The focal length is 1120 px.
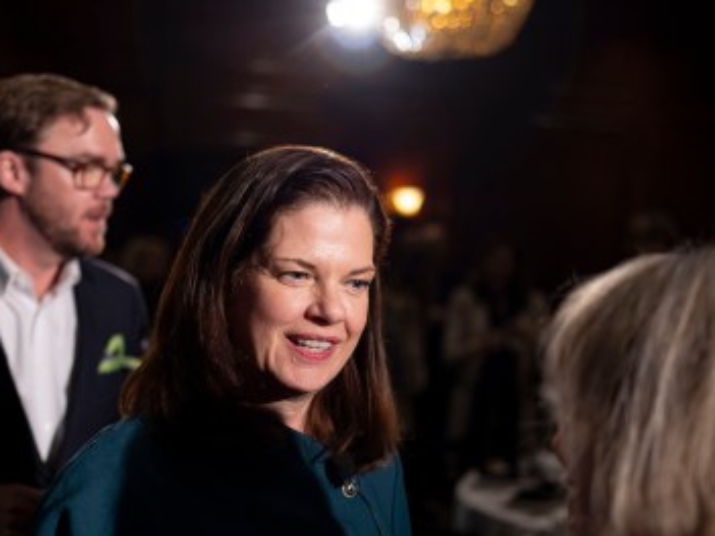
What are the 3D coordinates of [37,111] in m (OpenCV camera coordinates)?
(-0.73, -0.36, 2.53)

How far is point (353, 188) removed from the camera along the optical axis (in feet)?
5.42

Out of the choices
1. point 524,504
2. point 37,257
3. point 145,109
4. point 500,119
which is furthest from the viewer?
point 500,119

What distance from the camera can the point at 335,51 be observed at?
8062 millimetres

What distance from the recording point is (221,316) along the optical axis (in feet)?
5.27

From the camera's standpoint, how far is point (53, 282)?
2497 millimetres

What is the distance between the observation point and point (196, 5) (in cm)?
756

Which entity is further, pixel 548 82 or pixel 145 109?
pixel 548 82

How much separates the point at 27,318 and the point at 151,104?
512cm

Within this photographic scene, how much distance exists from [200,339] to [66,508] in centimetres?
31

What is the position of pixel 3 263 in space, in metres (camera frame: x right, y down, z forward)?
(-0.79, -0.01, 2.44)

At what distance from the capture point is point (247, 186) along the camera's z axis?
160 centimetres

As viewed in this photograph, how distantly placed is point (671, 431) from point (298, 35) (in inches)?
283

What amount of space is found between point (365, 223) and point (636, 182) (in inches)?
306

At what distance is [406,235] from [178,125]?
1970 mm

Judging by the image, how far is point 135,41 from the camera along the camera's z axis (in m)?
7.34

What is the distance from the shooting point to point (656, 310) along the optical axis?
94cm

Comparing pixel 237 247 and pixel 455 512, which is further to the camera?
pixel 455 512

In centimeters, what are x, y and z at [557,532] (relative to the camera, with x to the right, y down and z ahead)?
(21, 27, 116)

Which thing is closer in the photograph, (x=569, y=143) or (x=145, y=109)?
(x=145, y=109)

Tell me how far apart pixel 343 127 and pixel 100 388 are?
6.01 metres

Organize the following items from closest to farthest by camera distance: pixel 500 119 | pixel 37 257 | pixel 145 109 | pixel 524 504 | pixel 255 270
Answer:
pixel 255 270, pixel 37 257, pixel 524 504, pixel 145 109, pixel 500 119

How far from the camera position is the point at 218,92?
7.62 meters
